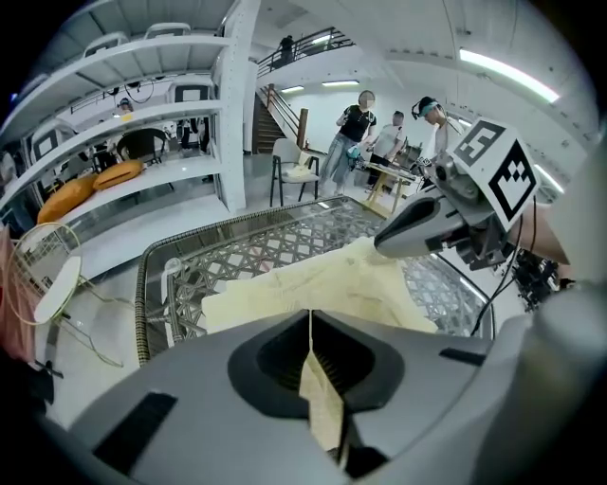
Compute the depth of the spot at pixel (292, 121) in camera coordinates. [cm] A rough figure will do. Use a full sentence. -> From the lens, the spot at pixel (292, 121) is about 364 cm away.
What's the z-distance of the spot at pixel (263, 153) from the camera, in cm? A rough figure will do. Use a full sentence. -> From the look of it, the spot at pixel (263, 153) is 343 cm from the camera.
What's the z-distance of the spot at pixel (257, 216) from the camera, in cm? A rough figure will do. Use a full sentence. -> Relative to the camera, the spot at pixel (257, 216) sits at a depth of 34 cm.
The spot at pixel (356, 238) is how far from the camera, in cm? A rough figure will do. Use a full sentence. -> The z-distance from the camera to the spot at pixel (356, 238) is 35 cm.
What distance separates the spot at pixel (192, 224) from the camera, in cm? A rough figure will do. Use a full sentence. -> Along the camera's viewing axis, the spot at pixel (192, 224) is 100 cm out.
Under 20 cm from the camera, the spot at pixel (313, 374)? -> Yes.
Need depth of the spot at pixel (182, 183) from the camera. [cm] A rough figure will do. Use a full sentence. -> The distance between the lens and the spot at pixel (182, 183) is 125 cm.
